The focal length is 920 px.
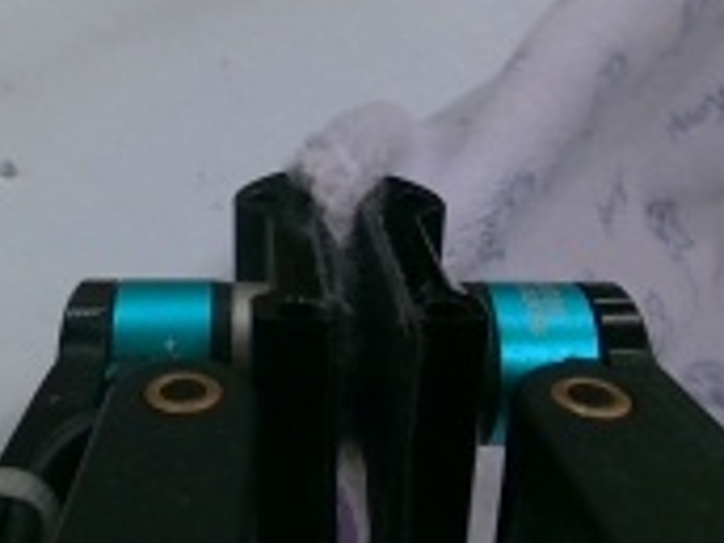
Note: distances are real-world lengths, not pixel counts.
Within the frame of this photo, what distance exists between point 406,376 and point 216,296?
2.0 cm

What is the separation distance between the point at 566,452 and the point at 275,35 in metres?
0.26

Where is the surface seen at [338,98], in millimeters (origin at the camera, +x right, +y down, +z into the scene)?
(-8, -57, 300)

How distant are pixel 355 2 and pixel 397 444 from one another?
276 millimetres

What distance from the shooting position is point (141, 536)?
57mm

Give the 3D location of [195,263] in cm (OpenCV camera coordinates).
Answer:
(-4.5, -0.2, 24.2)

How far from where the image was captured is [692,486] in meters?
0.07

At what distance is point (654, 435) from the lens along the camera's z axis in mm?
72

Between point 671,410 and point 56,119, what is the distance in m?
0.22

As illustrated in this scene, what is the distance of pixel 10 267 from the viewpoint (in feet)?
0.73

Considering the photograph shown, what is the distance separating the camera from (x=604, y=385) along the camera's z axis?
0.256 feet

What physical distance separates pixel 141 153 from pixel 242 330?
0.19 meters

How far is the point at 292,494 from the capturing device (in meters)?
0.09

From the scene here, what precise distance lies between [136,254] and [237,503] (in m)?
0.18

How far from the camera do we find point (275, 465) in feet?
0.28

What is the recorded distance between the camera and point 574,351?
0.09m

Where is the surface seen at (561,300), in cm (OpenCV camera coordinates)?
(1.8, 0.3, 9.0)

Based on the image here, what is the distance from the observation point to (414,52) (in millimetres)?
330
